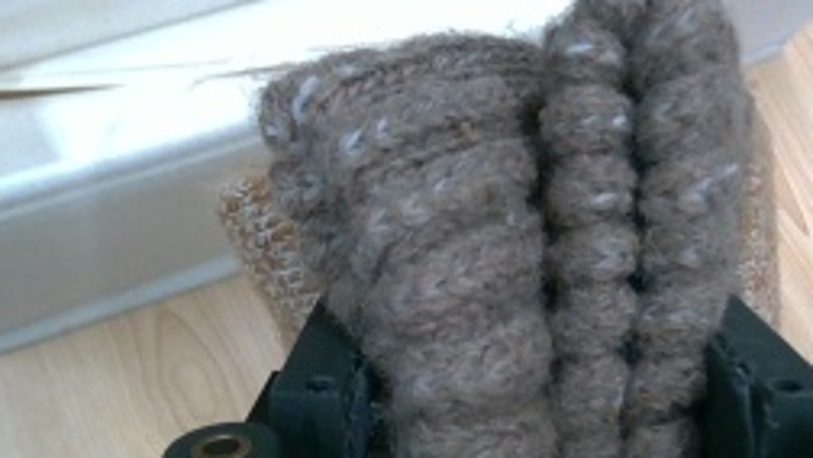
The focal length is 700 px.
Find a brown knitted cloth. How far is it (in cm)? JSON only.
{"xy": [508, 179], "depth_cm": 8.2}
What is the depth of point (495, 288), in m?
0.078
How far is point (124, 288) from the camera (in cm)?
25.2
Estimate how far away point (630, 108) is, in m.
0.085
